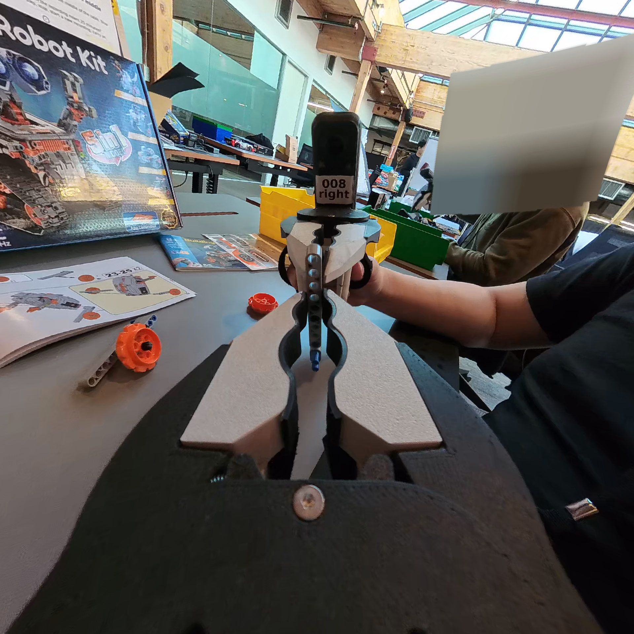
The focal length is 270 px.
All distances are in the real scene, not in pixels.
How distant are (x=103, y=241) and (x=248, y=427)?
450mm

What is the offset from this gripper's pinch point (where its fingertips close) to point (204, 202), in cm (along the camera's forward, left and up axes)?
(57.6, 30.8, 29.9)

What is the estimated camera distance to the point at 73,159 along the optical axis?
1.019 feet

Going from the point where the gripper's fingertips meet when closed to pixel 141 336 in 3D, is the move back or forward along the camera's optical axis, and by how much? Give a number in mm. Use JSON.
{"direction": "forward", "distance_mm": 68}

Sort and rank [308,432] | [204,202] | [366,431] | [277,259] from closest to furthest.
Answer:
[366,431] → [308,432] → [277,259] → [204,202]

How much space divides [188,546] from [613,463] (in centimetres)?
26.7

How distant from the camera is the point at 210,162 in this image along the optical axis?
2077mm

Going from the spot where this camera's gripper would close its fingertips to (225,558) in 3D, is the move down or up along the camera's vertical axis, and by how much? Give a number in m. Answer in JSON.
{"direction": "down", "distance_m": 0.054}

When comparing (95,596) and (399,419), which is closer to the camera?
(95,596)

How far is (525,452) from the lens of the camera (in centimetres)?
22.5

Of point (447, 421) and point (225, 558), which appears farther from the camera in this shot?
point (447, 421)

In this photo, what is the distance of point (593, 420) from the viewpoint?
0.204 meters

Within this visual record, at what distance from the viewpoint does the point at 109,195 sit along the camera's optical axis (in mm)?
347

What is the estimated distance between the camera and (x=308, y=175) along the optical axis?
4668mm

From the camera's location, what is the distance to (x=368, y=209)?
0.945 m

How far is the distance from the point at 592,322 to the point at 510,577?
1.108 feet

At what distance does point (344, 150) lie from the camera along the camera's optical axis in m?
0.247

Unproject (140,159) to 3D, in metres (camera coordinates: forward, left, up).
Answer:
(0.380, 0.252, 0.225)

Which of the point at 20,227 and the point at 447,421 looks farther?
the point at 20,227

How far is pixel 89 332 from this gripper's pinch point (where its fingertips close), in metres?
0.224

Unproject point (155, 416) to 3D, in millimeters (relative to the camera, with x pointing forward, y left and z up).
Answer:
(71, 43, -26)

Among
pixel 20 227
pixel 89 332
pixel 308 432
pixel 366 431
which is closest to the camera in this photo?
pixel 366 431

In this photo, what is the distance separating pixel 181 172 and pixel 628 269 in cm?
433.0

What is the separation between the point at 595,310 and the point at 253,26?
652.9cm

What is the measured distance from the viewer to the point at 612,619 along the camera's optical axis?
144 millimetres

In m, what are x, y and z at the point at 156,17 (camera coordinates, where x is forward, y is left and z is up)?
(2.214, 1.340, 2.491)

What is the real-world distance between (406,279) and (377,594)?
367 mm
